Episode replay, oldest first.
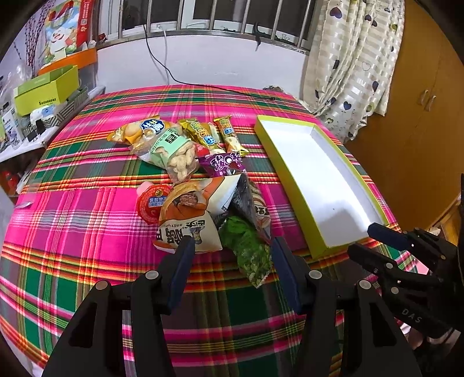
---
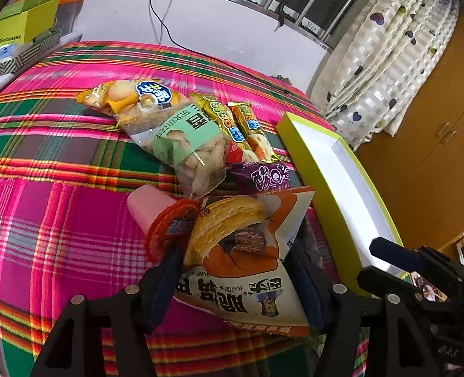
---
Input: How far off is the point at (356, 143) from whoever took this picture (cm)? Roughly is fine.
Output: Around 91 centimeters.
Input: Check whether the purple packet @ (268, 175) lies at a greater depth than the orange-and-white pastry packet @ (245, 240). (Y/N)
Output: Y.
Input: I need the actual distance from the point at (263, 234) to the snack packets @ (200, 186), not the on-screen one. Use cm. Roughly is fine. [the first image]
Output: Around 7 centimeters.
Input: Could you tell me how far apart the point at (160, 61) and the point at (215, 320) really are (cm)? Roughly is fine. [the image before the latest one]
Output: Around 90 centimeters.
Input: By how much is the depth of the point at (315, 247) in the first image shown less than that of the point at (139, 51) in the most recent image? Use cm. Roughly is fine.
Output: 16 centimeters.
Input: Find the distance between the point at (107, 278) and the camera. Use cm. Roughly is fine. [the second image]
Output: Around 10 centimeters.
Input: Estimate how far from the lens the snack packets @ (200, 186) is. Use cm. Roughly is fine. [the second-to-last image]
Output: Around 16 centimeters.
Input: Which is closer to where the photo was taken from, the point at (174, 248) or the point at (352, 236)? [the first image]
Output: The point at (174, 248).
